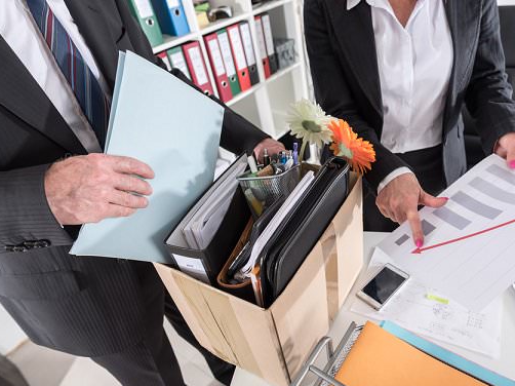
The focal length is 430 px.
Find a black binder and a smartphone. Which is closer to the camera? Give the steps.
Black binder: pixel (303, 228), depth ≈ 62.0 cm
Smartphone: pixel (383, 286), depth ≈ 85.1 cm
Compare the depths: 62.0 < 85.1
Closer: black binder
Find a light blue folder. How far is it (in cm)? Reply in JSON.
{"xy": [161, 146], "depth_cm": 66.3}
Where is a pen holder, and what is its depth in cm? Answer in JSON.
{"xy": [268, 188], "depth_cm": 72.7}
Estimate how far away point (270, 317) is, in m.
0.586
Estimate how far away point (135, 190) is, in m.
0.636
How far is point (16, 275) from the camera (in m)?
0.825
